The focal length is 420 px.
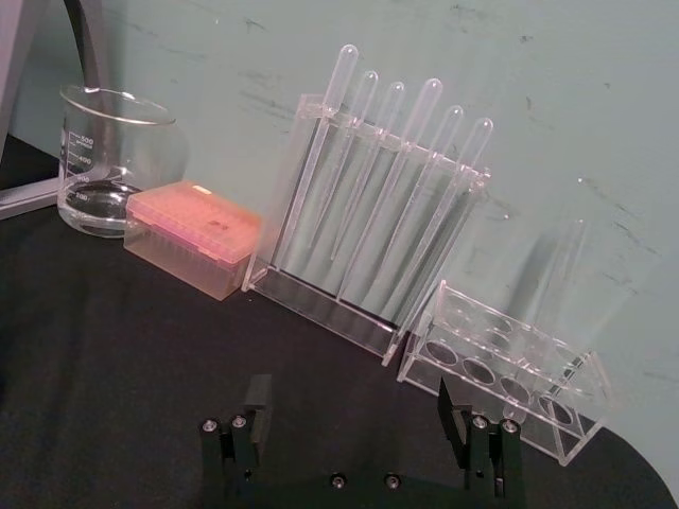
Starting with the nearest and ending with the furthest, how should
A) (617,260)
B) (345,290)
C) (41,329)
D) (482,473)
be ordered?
1. (482,473)
2. (41,329)
3. (617,260)
4. (345,290)

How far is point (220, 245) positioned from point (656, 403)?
0.429 meters

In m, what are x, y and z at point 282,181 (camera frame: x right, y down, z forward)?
(-0.054, -0.073, 0.421)

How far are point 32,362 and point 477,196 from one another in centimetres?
31.7

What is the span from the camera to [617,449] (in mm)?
389

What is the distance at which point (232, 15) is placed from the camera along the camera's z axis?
1.245 ft

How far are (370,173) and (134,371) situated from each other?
0.253 m

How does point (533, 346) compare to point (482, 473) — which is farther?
point (533, 346)

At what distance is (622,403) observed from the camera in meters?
0.397

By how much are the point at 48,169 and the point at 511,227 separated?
0.494 meters

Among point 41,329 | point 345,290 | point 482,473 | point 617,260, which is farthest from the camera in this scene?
point 345,290

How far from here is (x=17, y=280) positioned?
0.308m

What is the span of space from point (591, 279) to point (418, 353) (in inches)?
6.65

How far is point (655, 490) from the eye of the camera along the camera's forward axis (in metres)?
0.356

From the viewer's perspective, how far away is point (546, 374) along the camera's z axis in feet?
1.282

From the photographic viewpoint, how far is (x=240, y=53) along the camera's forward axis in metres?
0.390

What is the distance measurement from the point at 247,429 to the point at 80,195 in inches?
12.88

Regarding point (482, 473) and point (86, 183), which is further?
point (86, 183)

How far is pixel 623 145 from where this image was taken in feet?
1.066

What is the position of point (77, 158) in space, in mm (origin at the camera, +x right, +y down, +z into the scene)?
(-221, -82, 354)

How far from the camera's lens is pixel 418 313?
0.399m

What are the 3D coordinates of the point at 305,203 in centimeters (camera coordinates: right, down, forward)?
(-3.2, -5.2, 41.9)
